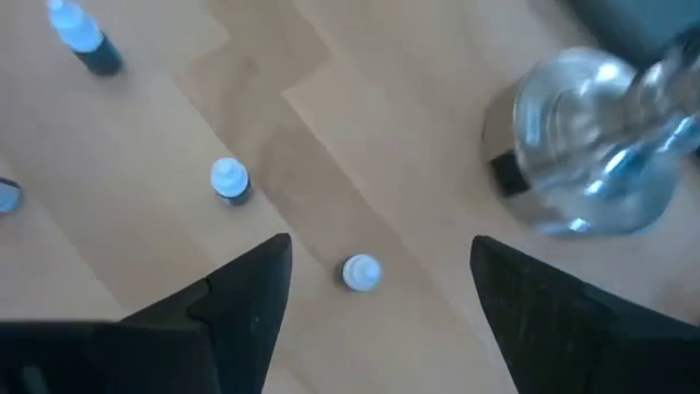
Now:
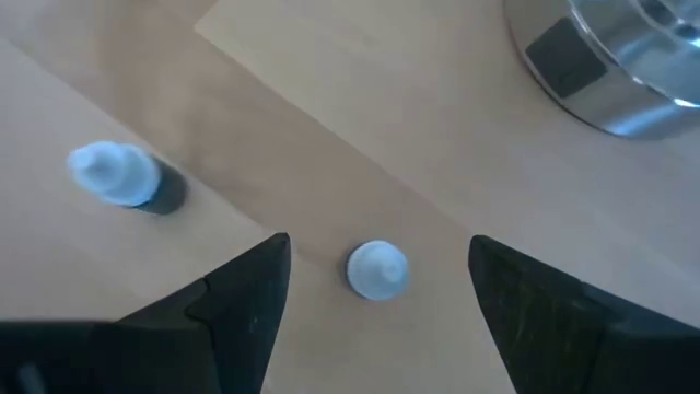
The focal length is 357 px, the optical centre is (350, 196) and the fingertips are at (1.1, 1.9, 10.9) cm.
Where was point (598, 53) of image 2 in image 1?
[525, 178]
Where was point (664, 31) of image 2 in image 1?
[568, 176]
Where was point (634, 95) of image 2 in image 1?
[544, 212]
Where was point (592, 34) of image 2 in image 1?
[523, 165]
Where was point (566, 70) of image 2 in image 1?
[508, 182]
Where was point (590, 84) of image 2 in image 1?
[518, 195]
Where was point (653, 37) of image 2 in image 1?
[561, 179]
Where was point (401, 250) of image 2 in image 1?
[378, 265]
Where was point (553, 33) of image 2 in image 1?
[504, 157]
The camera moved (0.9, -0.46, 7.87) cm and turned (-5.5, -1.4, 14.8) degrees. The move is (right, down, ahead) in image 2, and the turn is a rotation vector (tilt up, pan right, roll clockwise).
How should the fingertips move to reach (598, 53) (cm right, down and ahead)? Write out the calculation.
In image 1: (525, 178)
Lens distortion: small
Corrected for the turn = (525, 178) rotated by (5.5, 1.4, -14.8) degrees = (523, 97)
Disparity in x = 523 − 598 = -75 px
Pixels from centre = 523 − 350 = 173 px
Depth = (focal length × move right − pixels from centre × move ahead) ÷ disparity = (357 × 0.9 − 173 × 7.87) ÷ (-75) = (321.3 − 1361.51) ÷ (-75) = -1040.21 ÷ (-75) = 13.9 cm
Right of the camera ≈ 9.8 cm
Down from the camera ≈ -5.7 cm
From the fingertips = (right, down, depth) − fingertips = (9.8, -5.7, 13.9) − (1.1, 1.9, 10.9) = (8.7, -7.6, 3.0) cm
Would the fingertips close on that exact spot? no
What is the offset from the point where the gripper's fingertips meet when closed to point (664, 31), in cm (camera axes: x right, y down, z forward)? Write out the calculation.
In image 1: (568, 176)
Lens distortion: small
Corrected for the turn = (568, 176) rotated by (5.5, 1.4, -14.8) degrees = (567, 83)
Disparity in x = 567 − 664 = -97 px
Pixels from centre = 567 − 350 = 217 px
Depth = (focal length × move right − pixels from centre × move ahead) ÷ disparity = (357 × 0.9 − 217 × 7.87) ÷ (-97) = (321.3 − 1707.79) ÷ (-97) = -1386.49 ÷ (-97) = 14.3 cm
Right of the camera ≈ 12.7 cm
Down from the camera ≈ -6.7 cm
From the fingertips = (right, down, depth) − fingertips = (12.7, -6.7, 14.3) − (1.1, 1.9, 10.9) = (11.6, -8.6, 3.4) cm
Would the fingertips close on that exact spot? no
